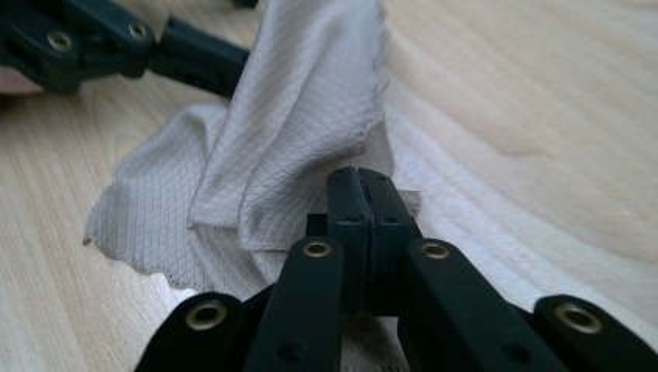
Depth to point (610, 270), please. 11.0 cm.
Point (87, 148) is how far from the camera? 14.8 cm.
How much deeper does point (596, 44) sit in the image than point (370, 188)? 5.5 cm.
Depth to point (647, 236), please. 11.3 cm.
